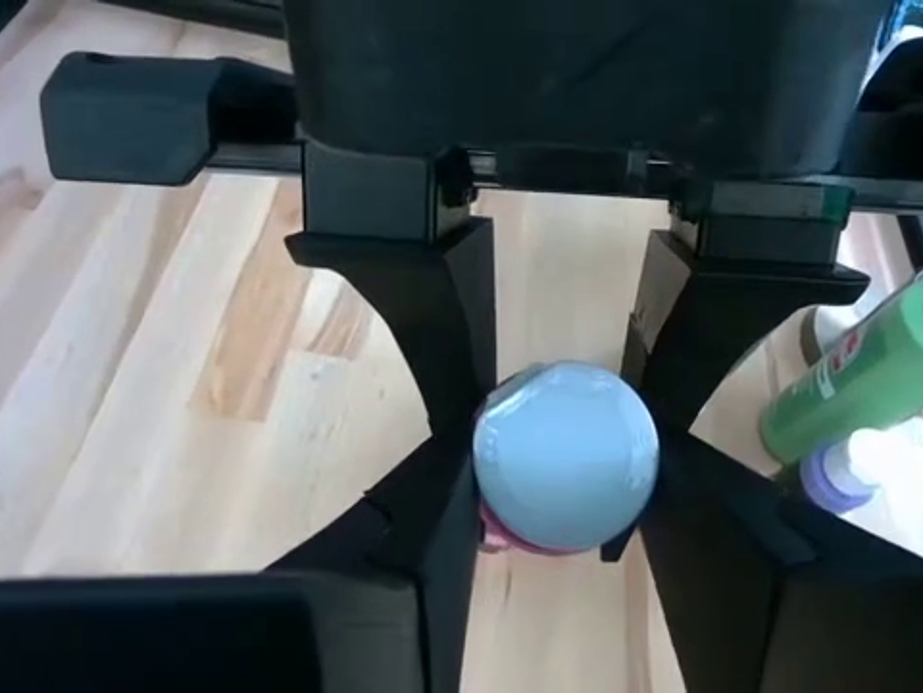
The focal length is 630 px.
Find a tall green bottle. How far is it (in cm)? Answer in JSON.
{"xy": [922, 345], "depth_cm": 27.8}
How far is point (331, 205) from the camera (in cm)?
10.6
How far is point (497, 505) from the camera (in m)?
0.089
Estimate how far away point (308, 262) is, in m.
0.106
